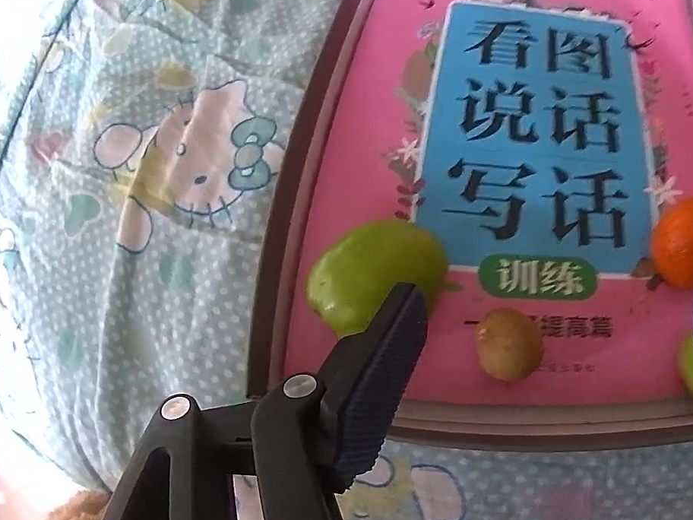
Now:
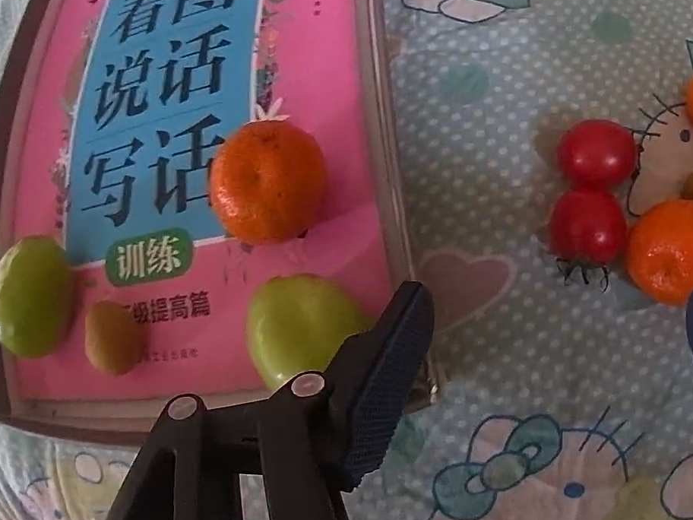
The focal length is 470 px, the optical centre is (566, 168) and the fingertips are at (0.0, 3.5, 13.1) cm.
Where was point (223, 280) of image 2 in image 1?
[628, 311]
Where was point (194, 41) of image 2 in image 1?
[580, 97]
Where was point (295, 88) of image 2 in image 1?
[685, 171]
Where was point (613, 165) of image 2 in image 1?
out of view
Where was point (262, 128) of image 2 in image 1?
out of view
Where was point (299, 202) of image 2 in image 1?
out of view
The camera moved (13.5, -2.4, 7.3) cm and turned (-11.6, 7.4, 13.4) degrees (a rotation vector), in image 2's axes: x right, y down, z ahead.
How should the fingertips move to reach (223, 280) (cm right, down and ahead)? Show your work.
Match in image 1: (628, 311)
Lens distortion: too large to triangulate
Estimated depth ~ 13.4 cm
Right of the camera ~ -12.5 cm
Down from the camera ~ 4.1 cm
Offset = (right, down, depth) - fingertips = (-12.5, 4.1, 13.4) - (0.0, 3.5, 13.1) = (-12.5, 0.6, 0.3) cm
Would the fingertips close on that exact spot? no
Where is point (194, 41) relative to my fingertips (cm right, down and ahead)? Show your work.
Match in image 1: (580, 97)
Lens distortion: too large to triangulate
Estimated depth ~ 16.2 cm
Right of the camera ~ -17.3 cm
Down from the camera ~ -5.9 cm
Offset = (right, down, depth) - fingertips = (-17.3, -5.9, 16.2) - (0.0, 3.5, 13.1) = (-17.3, -9.4, 3.1) cm
Would the fingertips close on that exact spot? no
